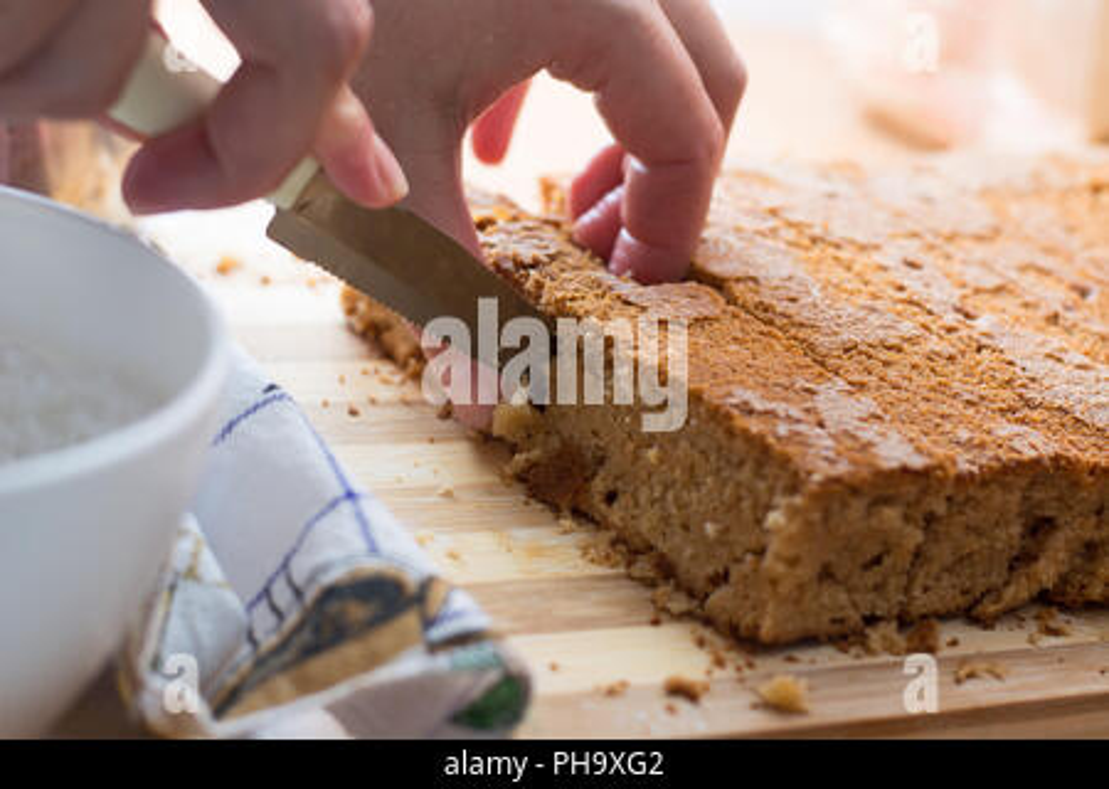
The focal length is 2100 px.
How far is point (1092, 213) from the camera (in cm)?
84.0
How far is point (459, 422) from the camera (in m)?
0.690
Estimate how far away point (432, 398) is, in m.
0.701
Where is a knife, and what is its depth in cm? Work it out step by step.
Pixel: (336, 220)
Endpoints: (134, 77), (513, 353)
Apparent size = √((513 − 134)² + (353 − 77)²) = 469 px
Real size ≈ 13.0 cm
Distance = focal length × real size / apparent size = 2100 × 13.0 / 469 = 58.2 cm
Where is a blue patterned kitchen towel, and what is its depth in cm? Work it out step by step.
Pixel: (309, 605)
Endpoints: (190, 516), (506, 733)
Apparent size = √((506 − 190)² + (733 − 516)²) = 383 px
Real size ≈ 9.6 cm
Distance = focal length × real size / apparent size = 2100 × 9.6 / 383 = 52.6 cm
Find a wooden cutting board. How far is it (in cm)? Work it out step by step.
Pixel: (582, 592)
Endpoints: (154, 230), (1107, 733)
Apparent size = √((1107 − 154)² + (733 − 230)²) = 1078 px
Real size ≈ 31.2 cm
Distance = focal length × real size / apparent size = 2100 × 31.2 / 1078 = 60.8 cm
